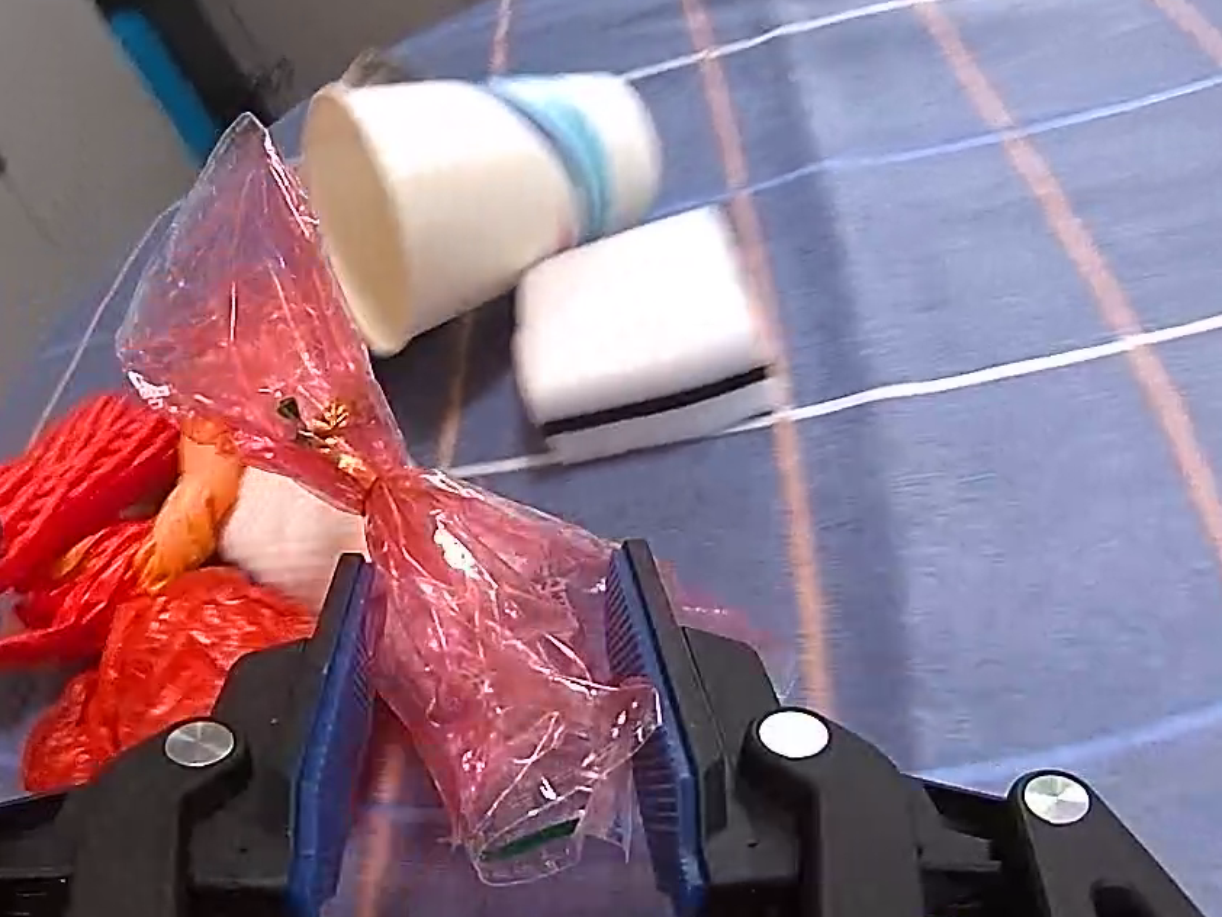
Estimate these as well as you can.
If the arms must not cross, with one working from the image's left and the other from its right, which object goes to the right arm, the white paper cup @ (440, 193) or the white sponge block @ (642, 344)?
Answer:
The white sponge block.
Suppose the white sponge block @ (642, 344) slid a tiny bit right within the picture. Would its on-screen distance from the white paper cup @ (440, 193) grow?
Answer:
Yes.
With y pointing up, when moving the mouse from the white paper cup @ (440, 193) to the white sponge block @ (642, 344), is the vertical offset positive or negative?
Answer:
Negative.
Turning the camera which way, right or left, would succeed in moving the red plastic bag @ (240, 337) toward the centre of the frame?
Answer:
Left.
